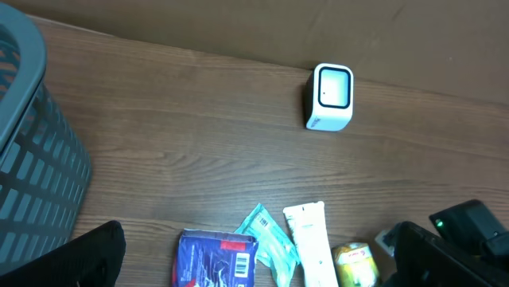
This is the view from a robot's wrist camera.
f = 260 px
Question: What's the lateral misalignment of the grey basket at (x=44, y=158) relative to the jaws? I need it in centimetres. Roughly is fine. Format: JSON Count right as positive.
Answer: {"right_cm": -23}

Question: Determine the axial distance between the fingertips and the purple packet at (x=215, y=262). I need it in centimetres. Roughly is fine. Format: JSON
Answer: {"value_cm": 19}

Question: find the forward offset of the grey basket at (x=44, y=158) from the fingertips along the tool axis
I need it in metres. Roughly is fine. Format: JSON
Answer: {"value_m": 0.17}

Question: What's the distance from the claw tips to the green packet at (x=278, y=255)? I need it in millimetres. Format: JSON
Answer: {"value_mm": 373}

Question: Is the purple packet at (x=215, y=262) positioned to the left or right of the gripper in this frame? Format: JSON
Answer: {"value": "left"}

